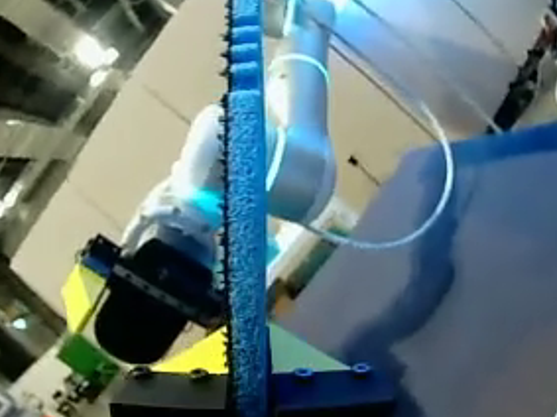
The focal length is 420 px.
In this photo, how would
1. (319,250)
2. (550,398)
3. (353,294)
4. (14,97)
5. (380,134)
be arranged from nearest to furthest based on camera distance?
(550,398)
(353,294)
(319,250)
(380,134)
(14,97)

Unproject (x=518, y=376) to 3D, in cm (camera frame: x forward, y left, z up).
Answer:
(32.5, -22.8, -16.4)

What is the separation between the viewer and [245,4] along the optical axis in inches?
3.44

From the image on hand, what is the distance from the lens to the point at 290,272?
77.41 inches

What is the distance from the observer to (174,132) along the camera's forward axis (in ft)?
7.383

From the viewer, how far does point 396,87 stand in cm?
213.1

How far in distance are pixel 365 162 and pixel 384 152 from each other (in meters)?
0.124

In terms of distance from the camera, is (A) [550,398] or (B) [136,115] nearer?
(A) [550,398]

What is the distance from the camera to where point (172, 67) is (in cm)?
213.1

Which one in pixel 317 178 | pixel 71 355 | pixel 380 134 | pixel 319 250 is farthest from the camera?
pixel 71 355

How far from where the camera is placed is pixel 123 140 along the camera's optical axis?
2.259 meters

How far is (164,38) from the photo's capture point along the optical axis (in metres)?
2.078

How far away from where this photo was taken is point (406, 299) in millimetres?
608

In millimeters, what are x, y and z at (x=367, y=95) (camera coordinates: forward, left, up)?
(2127, -478, 595)

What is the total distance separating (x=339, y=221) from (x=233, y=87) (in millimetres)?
1829

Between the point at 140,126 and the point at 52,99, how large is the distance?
5705 mm

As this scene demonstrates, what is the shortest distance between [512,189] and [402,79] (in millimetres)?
1770

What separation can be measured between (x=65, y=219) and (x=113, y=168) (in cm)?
48.4

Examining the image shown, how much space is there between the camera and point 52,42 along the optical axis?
537.2 cm

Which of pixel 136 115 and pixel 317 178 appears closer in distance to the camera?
pixel 317 178

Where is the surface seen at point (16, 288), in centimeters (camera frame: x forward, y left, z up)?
(704.5, 517.4, -172.1)

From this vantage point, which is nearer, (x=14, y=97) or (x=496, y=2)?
(x=496, y=2)

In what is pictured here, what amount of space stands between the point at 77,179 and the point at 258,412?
2551 millimetres
